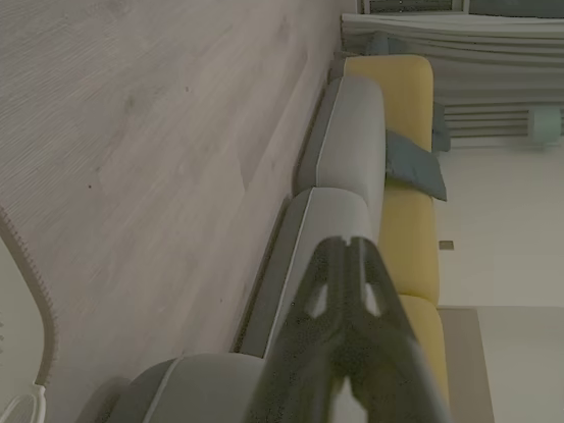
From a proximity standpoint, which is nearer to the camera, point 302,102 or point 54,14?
point 54,14

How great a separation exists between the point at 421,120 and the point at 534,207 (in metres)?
1.12

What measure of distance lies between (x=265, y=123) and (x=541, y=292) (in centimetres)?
203.4

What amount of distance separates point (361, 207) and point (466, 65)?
271.7cm

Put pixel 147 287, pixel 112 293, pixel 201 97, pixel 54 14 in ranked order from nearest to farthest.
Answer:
pixel 54 14 < pixel 112 293 < pixel 147 287 < pixel 201 97

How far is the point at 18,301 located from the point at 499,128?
4497mm

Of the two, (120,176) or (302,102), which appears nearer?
(120,176)

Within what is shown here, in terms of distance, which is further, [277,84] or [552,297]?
[552,297]

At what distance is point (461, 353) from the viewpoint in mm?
2523

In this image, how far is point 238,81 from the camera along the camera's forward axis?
156.8 centimetres

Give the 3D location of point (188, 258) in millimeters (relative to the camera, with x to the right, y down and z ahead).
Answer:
(-217, 108, 1217)

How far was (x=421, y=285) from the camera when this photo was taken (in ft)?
8.00

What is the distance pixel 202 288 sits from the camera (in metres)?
1.30

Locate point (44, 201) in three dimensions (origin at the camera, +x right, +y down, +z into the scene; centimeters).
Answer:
(-33.2, -1.6, 75.4)

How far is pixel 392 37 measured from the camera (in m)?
4.00

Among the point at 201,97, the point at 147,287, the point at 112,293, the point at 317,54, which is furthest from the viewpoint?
the point at 317,54

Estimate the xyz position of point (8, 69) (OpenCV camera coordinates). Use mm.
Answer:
(-349, -184, 684)

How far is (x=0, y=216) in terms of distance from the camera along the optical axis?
47.4 centimetres

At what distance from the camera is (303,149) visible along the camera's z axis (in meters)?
2.52

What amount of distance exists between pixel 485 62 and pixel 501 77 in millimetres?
200

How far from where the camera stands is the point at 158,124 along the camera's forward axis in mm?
1074

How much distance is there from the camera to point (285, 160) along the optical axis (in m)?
2.15

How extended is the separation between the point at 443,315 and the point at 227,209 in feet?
5.78
